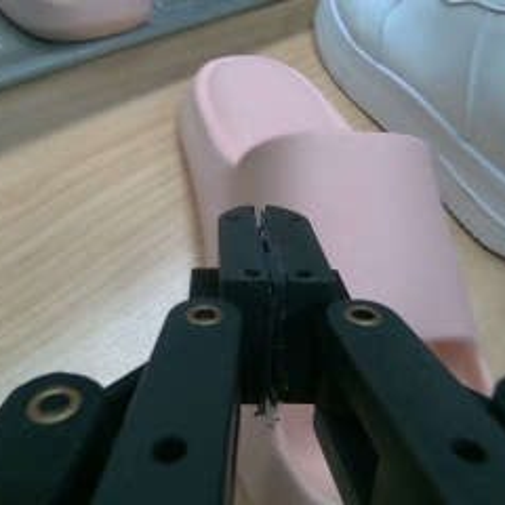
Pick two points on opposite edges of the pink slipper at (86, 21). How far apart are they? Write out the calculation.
Physical size ≈ 7.8 cm
Endpoints: (13, 21), (144, 21)
Apparent size = 144 − 13 = 131 px
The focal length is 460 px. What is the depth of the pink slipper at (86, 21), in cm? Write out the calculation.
Distance from the camera = focal length × physical size ÷ apparent size = 460 × 7.8 ÷ 131 = 27.4 cm
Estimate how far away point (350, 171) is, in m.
0.146
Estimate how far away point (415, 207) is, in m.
0.151
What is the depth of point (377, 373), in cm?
6.3
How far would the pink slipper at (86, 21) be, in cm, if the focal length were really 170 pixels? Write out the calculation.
Distance from the camera = focal length × physical size ÷ apparent size = 170 × 7.8 ÷ 131 = 10.1 cm
